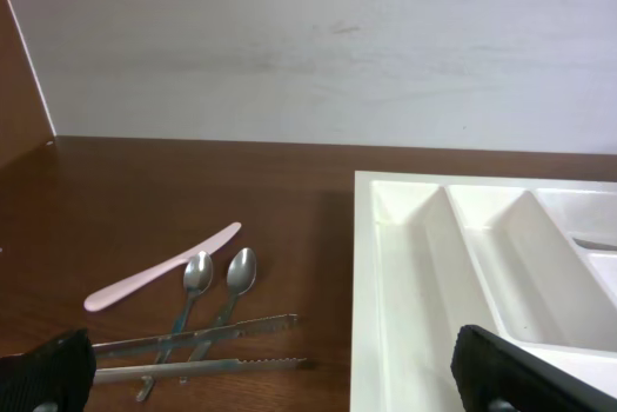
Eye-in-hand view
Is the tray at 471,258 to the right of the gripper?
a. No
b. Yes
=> b. Yes
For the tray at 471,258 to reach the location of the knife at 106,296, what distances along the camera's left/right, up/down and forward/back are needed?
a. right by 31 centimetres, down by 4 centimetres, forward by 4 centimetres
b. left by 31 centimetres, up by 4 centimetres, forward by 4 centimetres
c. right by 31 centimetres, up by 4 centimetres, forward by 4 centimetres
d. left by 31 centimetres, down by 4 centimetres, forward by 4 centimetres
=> d. left by 31 centimetres, down by 4 centimetres, forward by 4 centimetres
